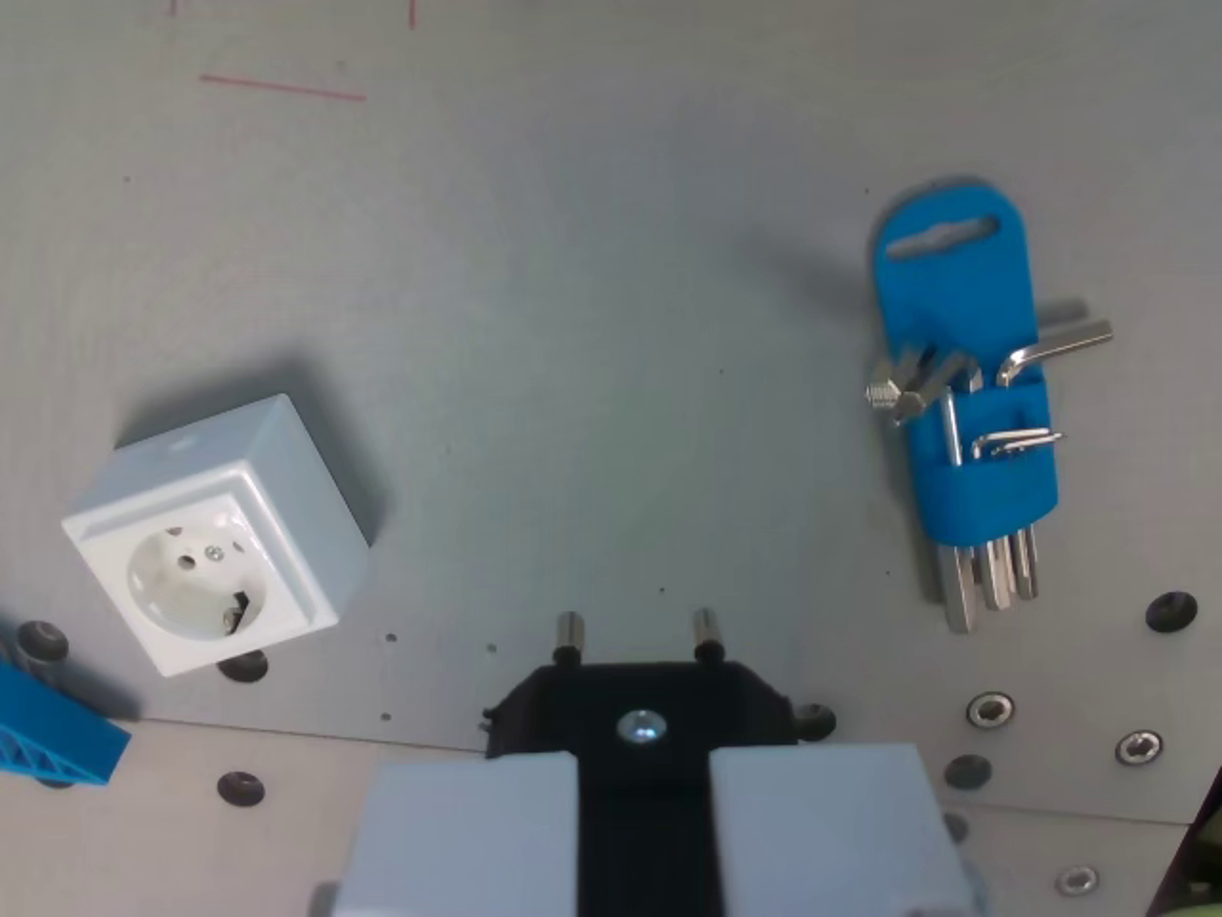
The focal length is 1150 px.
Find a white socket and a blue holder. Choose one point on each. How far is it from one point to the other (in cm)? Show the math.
White socket: pixel (214, 530), depth ≈ 34.0 cm
Blue holder: pixel (957, 297), depth ≈ 35.3 cm
Difference across the image ≈ 23.3 cm
Depth difference = 35.3 - 34.0 = 1.3 cm
Total distance = √(difference across the image² + depth difference²) = √(23.3² + 1.3²) = 23.3 cm
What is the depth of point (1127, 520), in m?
0.397
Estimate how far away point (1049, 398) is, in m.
0.375
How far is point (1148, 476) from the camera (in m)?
0.390
